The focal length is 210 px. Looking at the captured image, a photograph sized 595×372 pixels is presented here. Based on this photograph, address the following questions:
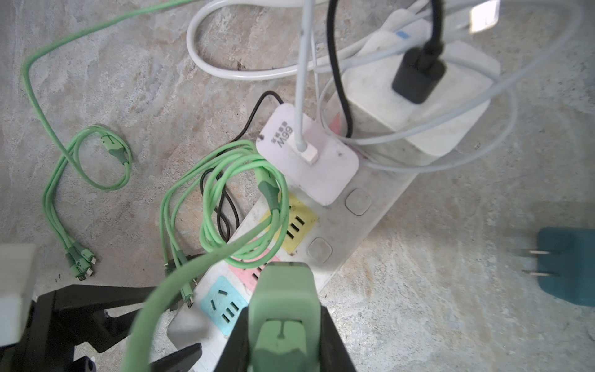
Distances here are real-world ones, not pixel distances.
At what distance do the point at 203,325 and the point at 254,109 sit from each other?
183mm

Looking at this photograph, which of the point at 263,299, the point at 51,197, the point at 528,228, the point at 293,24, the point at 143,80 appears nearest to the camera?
the point at 263,299

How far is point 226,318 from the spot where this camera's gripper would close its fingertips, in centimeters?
9.6

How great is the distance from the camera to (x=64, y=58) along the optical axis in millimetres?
266

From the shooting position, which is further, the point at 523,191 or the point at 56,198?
the point at 56,198

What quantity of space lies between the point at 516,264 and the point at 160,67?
1.178ft

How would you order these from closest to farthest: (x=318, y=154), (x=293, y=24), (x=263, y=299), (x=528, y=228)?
1. (x=263, y=299)
2. (x=318, y=154)
3. (x=528, y=228)
4. (x=293, y=24)

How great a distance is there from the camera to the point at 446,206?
159 mm

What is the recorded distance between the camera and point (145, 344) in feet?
0.208

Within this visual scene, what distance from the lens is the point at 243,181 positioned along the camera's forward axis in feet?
0.659

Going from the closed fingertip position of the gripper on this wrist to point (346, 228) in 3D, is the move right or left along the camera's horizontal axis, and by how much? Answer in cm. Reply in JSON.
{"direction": "right", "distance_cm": 4.3}

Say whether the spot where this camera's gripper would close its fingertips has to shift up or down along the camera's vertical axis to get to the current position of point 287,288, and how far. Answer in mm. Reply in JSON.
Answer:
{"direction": "up", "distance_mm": 20}

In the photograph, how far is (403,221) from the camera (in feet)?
0.545

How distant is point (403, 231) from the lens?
166 millimetres

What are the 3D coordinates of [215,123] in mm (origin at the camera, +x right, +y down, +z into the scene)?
(-71, -72, 210)

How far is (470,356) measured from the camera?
6.04 inches

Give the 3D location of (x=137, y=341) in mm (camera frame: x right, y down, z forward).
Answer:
(-45, 39, 63)

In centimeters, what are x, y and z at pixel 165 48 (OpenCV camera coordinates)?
(-13.2, -15.5, 22.8)

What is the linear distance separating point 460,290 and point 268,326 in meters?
0.162

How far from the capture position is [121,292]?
160 mm

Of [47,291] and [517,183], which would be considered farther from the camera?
[47,291]

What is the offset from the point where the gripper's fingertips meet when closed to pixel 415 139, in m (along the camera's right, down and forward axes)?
(0.066, -0.079, 0.012)

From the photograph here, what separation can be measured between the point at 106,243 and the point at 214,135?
0.177m

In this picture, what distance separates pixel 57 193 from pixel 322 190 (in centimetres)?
34.3

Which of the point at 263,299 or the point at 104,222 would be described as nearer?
the point at 263,299

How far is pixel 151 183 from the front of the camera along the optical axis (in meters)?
0.229

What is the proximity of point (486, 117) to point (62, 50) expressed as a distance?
0.463 m
